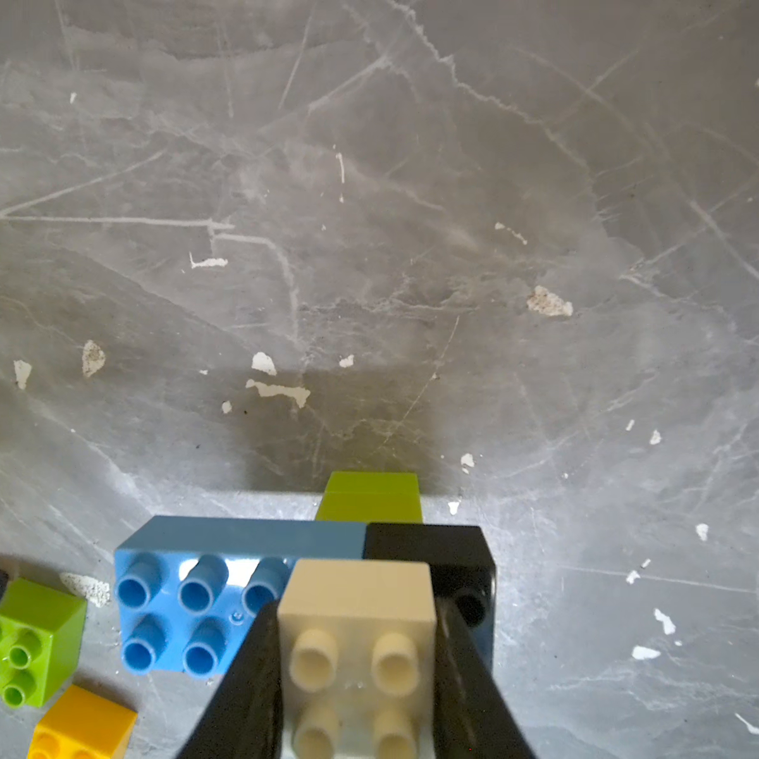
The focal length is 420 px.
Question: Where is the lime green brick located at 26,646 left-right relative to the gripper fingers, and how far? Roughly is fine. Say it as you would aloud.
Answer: left: twelve centimetres

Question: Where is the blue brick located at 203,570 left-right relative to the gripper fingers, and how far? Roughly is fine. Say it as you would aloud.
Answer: left: four centimetres

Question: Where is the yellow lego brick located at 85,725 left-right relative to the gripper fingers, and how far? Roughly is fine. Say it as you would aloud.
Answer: left: eleven centimetres

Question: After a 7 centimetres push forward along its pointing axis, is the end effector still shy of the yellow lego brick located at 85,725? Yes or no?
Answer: no

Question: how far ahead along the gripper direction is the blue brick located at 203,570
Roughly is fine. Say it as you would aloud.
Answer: one centimetre

